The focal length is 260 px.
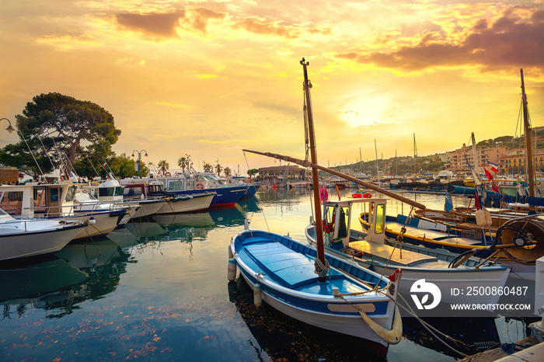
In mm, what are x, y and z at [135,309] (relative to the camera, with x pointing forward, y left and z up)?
(9594, 4939, -4657)

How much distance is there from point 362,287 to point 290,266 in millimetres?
2495

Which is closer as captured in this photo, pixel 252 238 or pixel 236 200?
pixel 252 238

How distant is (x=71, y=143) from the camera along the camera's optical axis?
4766cm

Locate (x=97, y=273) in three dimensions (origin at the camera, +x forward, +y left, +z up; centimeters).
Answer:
(1388, 914, -483)

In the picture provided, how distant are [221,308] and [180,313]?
1.42 metres

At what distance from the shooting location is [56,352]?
716 cm

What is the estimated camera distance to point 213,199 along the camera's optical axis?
4131 cm

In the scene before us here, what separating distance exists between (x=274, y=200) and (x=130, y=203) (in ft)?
113

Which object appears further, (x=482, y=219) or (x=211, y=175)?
(x=211, y=175)

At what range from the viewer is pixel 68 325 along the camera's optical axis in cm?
859

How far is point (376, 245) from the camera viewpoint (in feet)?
37.4

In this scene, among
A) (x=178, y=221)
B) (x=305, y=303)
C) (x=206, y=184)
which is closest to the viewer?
(x=305, y=303)

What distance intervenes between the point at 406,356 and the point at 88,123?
5929cm

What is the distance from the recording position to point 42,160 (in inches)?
1751

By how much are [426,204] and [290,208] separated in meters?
22.3

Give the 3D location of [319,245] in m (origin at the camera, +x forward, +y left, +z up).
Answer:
(8.04, -1.43, -1.95)

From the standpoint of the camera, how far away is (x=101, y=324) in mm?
8594

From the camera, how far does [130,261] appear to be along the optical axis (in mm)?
15773

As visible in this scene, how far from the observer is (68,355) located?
704cm

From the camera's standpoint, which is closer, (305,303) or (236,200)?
(305,303)

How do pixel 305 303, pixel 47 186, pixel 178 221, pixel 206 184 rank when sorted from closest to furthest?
pixel 305 303 < pixel 47 186 < pixel 178 221 < pixel 206 184

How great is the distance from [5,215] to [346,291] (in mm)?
19293
